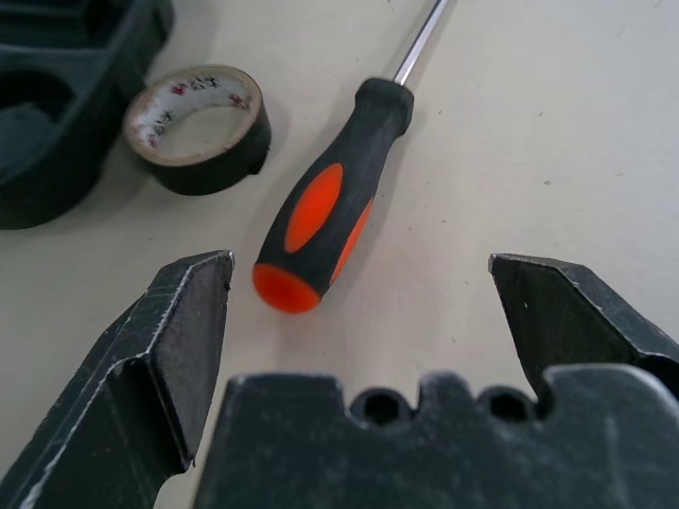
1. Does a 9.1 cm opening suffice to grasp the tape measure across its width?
Yes
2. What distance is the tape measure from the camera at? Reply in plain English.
The scene depth at the tape measure is 17.1 cm.
